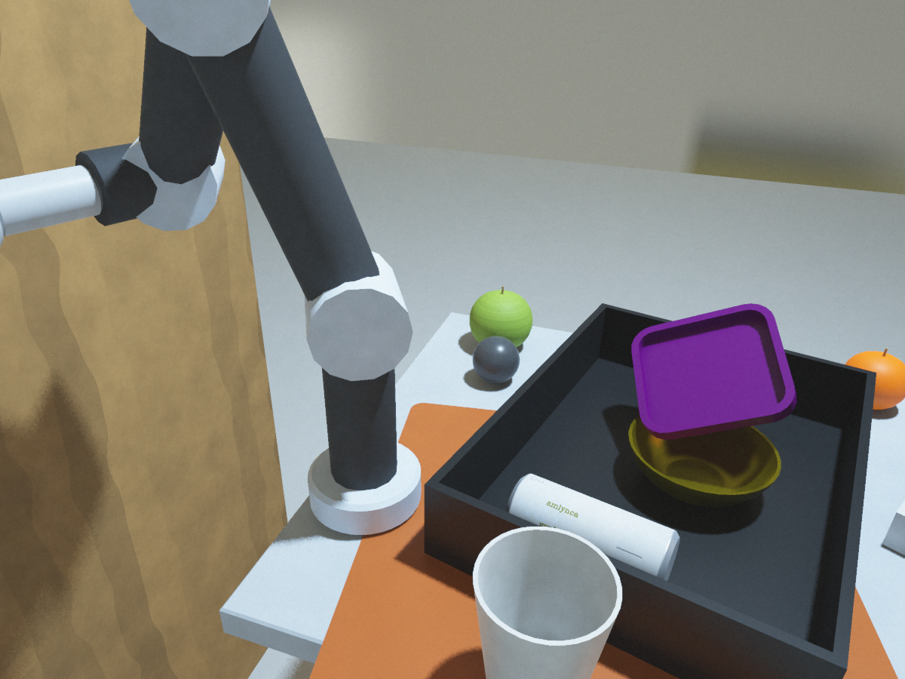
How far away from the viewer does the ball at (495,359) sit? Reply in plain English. The depth of the ball at (495,359) is 76.7 cm.
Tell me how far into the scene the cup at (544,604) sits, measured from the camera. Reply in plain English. Measured from the camera, the cup at (544,604) is 46.8 cm away.
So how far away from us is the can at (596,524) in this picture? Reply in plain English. In this image, the depth of the can at (596,524) is roughly 52.4 cm.
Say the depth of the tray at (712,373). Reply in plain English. From where the picture was taken, the tray at (712,373) is about 65.4 cm away.
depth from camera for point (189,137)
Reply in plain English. The estimated depth of point (189,137) from the camera is 49.4 cm.
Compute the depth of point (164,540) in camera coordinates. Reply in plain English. Point (164,540) has a depth from the camera of 96.8 cm.
